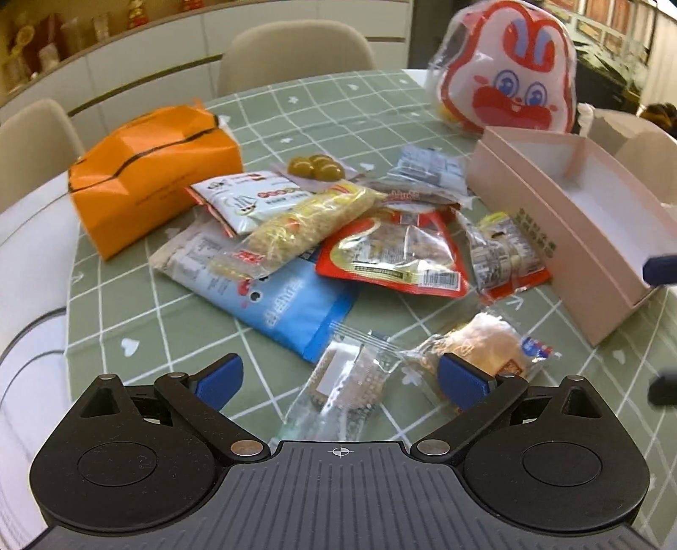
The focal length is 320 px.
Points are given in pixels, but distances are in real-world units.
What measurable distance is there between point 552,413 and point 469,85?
37.1cm

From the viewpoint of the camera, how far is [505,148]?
0.22m

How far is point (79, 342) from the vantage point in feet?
0.55

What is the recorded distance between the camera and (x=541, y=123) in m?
0.31

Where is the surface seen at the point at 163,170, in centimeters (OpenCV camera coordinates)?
(-13.8, -8.5, 21.0)

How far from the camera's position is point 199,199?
0.705 feet

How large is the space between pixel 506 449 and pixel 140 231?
0.27m

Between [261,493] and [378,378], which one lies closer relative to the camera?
[261,493]

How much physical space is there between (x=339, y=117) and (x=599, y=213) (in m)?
0.35

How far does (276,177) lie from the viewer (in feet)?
0.82

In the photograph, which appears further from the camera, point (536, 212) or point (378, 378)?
point (536, 212)

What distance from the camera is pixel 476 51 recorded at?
0.28m

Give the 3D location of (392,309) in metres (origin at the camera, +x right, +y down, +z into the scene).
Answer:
(0.033, 0.019, 0.194)

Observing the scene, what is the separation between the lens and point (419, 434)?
5.75 inches

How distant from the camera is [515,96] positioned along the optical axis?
0.30 meters

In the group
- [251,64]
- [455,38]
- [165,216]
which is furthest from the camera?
[251,64]

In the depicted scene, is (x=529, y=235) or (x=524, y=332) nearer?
(x=524, y=332)

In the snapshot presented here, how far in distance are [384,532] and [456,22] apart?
444 millimetres

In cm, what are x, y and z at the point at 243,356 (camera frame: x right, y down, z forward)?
(-5.5, 4.4, 17.3)

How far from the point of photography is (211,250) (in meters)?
0.20

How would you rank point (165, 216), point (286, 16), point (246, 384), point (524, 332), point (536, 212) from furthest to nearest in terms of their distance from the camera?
point (286, 16) > point (165, 216) > point (536, 212) > point (524, 332) > point (246, 384)

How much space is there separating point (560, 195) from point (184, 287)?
0.28 metres

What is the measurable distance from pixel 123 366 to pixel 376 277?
17.1 centimetres
